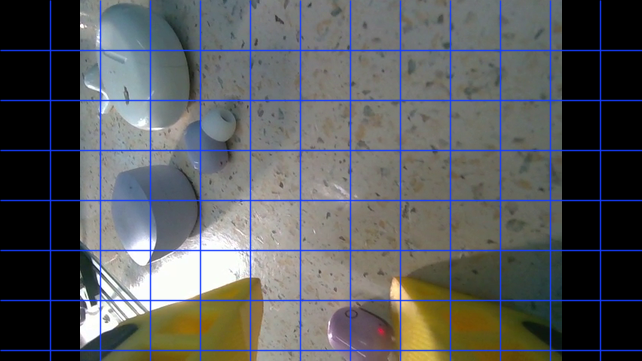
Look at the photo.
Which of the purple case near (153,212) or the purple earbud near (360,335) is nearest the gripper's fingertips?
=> I'd say the purple earbud.
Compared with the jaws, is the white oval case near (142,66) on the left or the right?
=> Easy: left.
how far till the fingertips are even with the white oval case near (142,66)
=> Around 4.8 centimetres to go.
